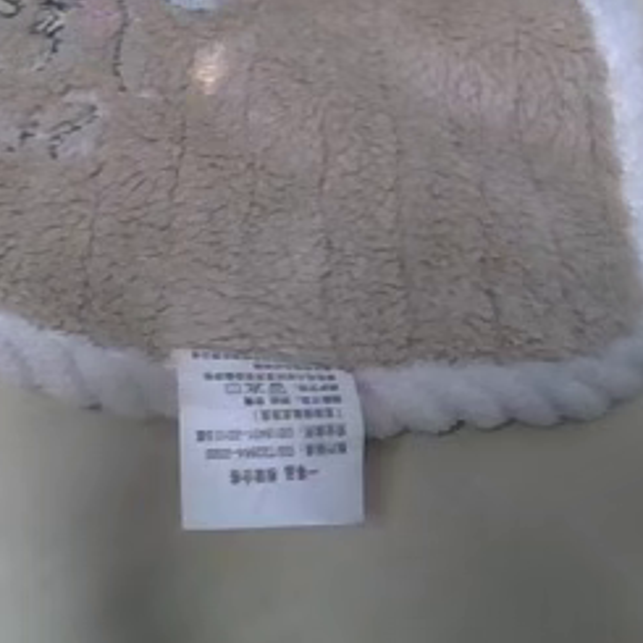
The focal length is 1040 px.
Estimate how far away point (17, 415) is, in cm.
13.8
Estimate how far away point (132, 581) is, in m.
0.130
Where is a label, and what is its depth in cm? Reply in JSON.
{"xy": [271, 439], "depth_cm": 14.1}
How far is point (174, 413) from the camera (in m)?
0.142
